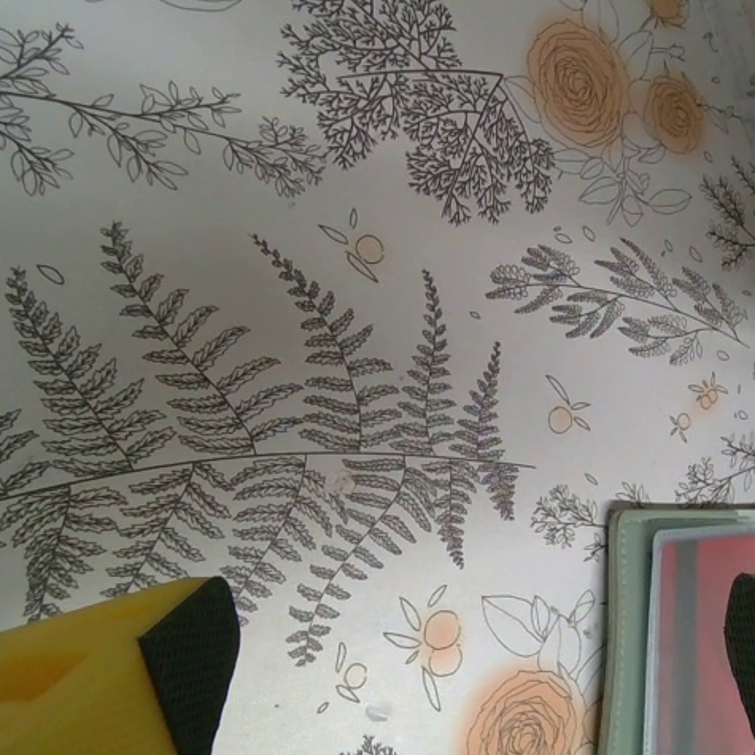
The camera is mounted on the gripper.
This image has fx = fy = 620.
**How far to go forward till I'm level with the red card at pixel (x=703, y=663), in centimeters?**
Around 6.8 cm

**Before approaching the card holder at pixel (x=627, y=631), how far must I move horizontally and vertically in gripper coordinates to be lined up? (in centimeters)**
Right: 4.5 cm, then down: 7.8 cm

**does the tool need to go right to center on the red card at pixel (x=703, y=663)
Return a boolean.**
True

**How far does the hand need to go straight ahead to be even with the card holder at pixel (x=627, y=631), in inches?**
Around 2.5 in

